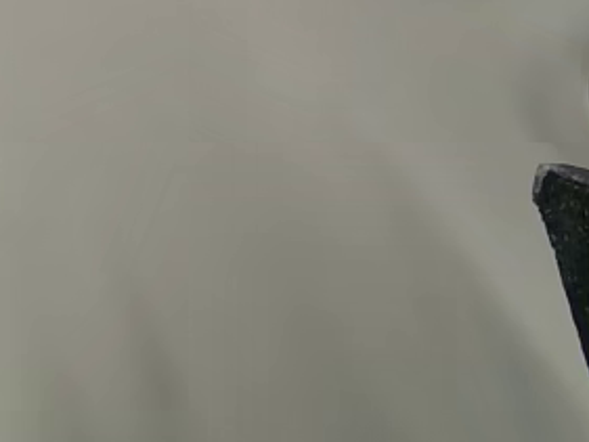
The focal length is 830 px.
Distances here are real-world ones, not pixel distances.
Measured point to point, pixel [151, 392] and pixel [426, 258] are 2.7in apart.
Measured point to point, pixel [105, 323] and pixel [537, 120] are 4.7in apart.
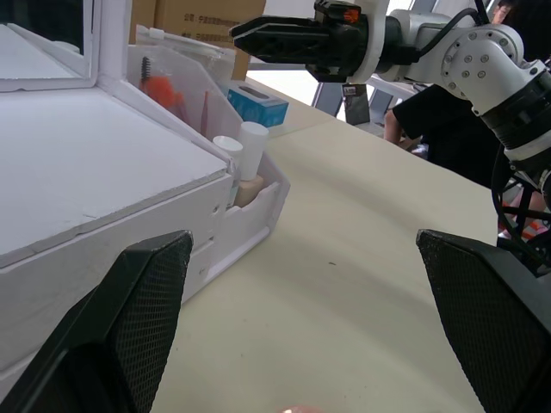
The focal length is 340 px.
Measured point to point, the small blue box at [259, 105] and pixel [342, 70] are 12.5in apart.
Measured point to point, pixel [241, 259] and pixel [335, 317] are 4.0in apart.
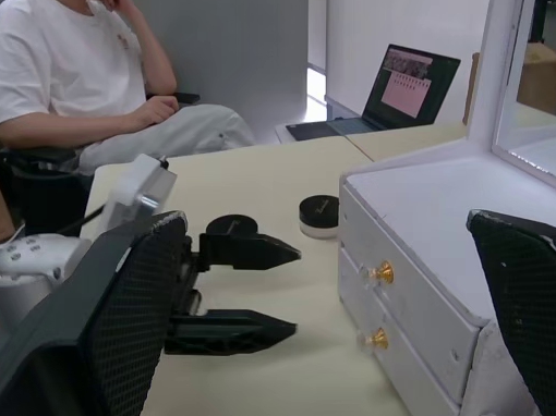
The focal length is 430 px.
Measured point to point, pixel [49, 135] and the person at [85, 70] are 7.7in apart.
Measured point to point, pixel [460, 342] and pixel [101, 47] are 44.6in apart.
